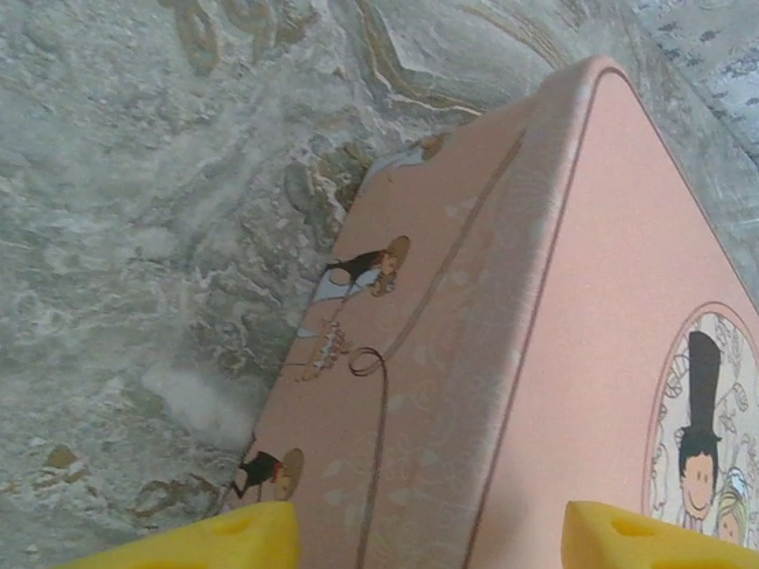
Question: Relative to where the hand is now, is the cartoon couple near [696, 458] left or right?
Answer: Right.

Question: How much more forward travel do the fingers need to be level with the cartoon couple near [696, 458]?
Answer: 5.9 cm.

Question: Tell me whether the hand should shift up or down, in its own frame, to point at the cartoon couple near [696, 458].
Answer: Down.

